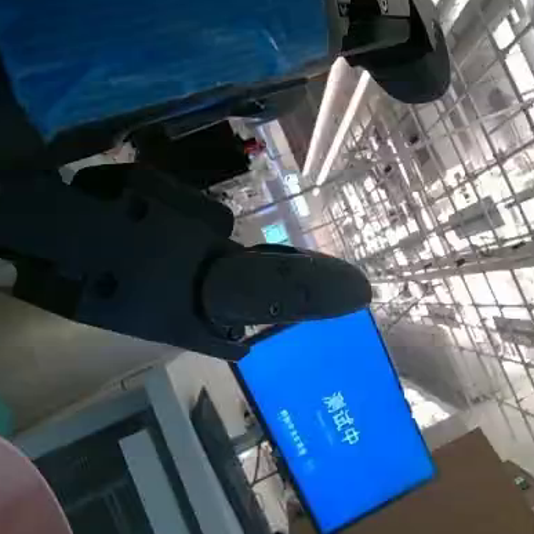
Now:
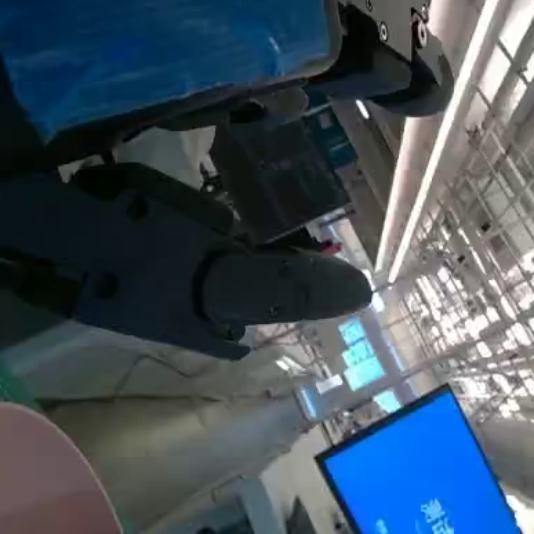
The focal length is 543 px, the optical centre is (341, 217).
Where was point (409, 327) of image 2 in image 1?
[331, 233]
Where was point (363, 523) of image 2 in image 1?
[268, 415]
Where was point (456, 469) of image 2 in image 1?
[360, 366]
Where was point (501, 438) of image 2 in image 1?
[408, 339]
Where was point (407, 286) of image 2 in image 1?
[333, 193]
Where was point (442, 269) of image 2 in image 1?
[368, 178]
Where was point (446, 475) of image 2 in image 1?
[351, 371]
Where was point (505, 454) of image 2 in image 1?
[411, 354]
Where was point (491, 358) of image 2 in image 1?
[407, 266]
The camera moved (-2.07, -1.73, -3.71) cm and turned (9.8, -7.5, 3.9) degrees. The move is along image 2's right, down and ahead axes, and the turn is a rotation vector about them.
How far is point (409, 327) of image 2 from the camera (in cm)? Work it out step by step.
In image 1: (331, 233)
Lens distortion: small
Without the rotation = (331, 233) rotated by (-9.8, 7.5, -3.9) degrees = (407, 326)
Parallax in x = 407 − 409 = -2 px, too small to triangulate
Depth ≈ 519.1 cm
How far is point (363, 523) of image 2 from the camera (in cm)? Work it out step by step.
In image 1: (268, 415)
Lens distortion: small
Without the rotation = (268, 415) rotated by (-9.8, 7.5, -3.9) degrees = (355, 529)
Parallax in x = 355 − 363 = -8 px, too small to triangulate
Depth ≈ 115.8 cm
